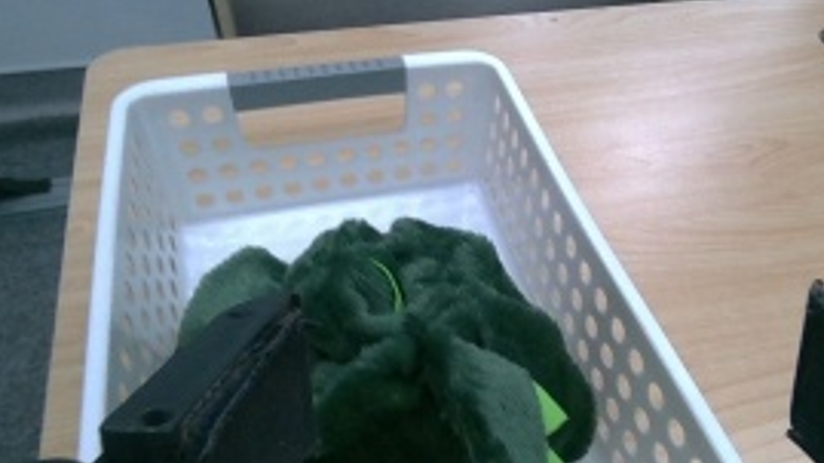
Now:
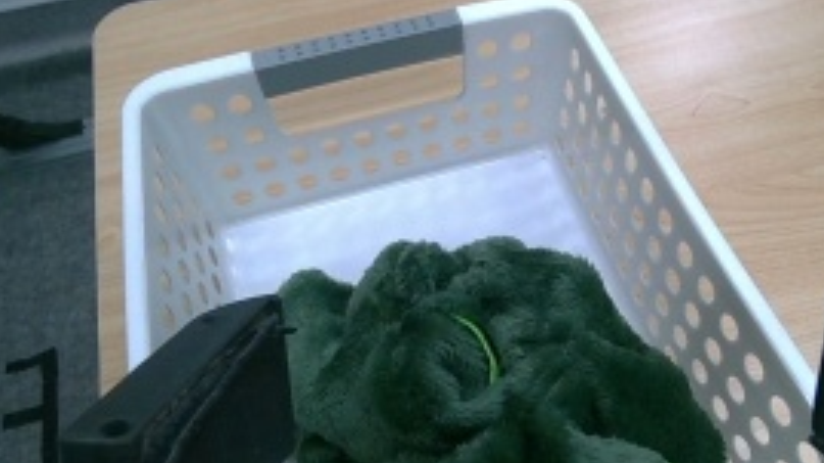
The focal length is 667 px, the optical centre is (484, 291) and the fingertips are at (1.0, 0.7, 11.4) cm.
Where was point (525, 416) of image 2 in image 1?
[419, 332]
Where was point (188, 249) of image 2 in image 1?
[151, 244]
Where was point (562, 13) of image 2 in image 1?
[489, 67]
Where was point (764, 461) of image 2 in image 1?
[627, 414]
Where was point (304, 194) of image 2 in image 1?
[260, 203]
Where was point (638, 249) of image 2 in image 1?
[539, 253]
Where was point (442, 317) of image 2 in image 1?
[360, 257]
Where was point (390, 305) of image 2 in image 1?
[320, 260]
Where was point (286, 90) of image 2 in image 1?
[254, 107]
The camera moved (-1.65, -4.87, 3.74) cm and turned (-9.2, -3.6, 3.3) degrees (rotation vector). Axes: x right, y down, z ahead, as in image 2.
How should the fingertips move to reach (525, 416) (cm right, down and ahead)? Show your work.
In image 1: (419, 332)
Lens distortion: small
Corrected for the turn = (419, 332) rotated by (9.2, 3.6, -3.3) degrees = (460, 227)
Parallax in y = 227 − 416 = -189 px
Pixels from centre = 227 − 291 = -64 px
Depth = (focal length × move down − pixels from centre × move ahead) ÷ parallax = (667 × (-4.87) − (-64) × 3.74) ÷ (-189) = (-3248.29 − (-239.36)) ÷ (-189) = -3008.93 ÷ (-189) = 15.9 cm
Right of the camera = (x − centre x) × depth ÷ focal length = (525 − 484) × 15.9 ÷ 667 = 1.0 cm
Down from the camera = (y − centre y) × depth ÷ focal length = (416 − 291) × 15.9 ÷ 667 = 3.0 cm
Offset = (right, down, depth) − fingertips = (1.0, 3.0, 15.9) − (1.0, 0.7, 11.4) = (0.0, 2.3, 4.5) cm
Between the fingers? no
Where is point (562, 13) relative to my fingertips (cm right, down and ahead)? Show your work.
In image 1: (489, 67)
Lens distortion: small
Corrected for the turn = (489, 67) rotated by (9.2, 3.6, -3.3) degrees = (516, -62)
Parallax in y = -62 − 13 = -75 px
Pixels from centre = -62 − 291 = -353 px
Depth = (focal length × move down − pixels from centre × move ahead) ÷ parallax = (667 × (-4.87) − (-353) × 3.74) ÷ (-75) = (-3248.29 − (-1320.22)) ÷ (-75) = -1928.07 ÷ (-75) = 25.7 cm
Right of the camera = (x − centre x) × depth ÷ focal length = (562 − 484) × 25.7 ÷ 667 = 3.0 cm
Down from the camera = (y − centre y) × depth ÷ focal length = (13 − 291) × 25.7 ÷ 667 = -10.7 cm
Offset = (right, down, depth) − fingertips = (3.0, -10.7, 25.7) − (1.0, 0.7, 11.4) = (2.0, -11.4, 14.3) cm
Between the fingers? no
